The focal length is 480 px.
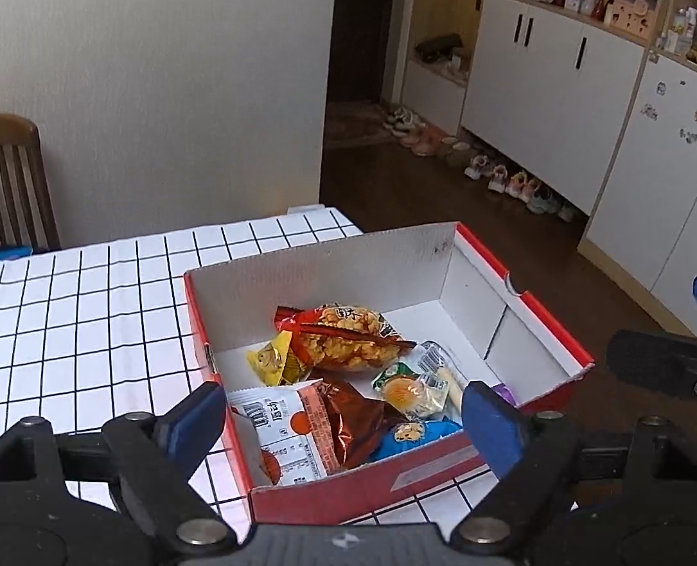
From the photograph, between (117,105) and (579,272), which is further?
(579,272)

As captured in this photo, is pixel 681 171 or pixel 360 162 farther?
pixel 360 162

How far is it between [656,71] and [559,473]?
1938 millimetres

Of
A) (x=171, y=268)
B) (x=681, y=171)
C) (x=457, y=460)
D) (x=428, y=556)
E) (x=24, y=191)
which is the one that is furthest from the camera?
(x=681, y=171)

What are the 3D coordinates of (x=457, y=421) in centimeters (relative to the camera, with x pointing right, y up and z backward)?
(9.4, -11.9, -39.4)

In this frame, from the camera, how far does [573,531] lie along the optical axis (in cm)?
5.6

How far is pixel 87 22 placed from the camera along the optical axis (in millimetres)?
882

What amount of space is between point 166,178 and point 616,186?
1.694m

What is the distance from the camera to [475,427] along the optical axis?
12.7 cm

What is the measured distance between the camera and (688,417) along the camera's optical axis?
4.396 feet

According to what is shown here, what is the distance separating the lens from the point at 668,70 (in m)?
1.367

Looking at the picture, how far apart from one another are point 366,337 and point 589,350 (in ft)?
4.820

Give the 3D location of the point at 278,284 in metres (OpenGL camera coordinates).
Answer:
(-0.064, -0.002, -0.441)

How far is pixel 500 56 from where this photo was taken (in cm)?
212.5

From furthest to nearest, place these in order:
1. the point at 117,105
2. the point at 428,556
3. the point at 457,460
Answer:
the point at 117,105 > the point at 457,460 > the point at 428,556

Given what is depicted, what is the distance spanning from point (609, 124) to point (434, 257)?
165.5 centimetres

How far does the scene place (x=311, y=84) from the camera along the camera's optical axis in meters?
1.256

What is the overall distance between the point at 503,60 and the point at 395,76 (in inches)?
38.86

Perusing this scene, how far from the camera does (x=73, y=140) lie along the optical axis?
1.042 m

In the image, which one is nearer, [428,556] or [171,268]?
[428,556]

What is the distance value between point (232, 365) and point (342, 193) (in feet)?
6.102

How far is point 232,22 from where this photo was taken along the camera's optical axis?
1.049m

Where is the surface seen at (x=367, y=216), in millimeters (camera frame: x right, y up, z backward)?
(82, 290, -2098)
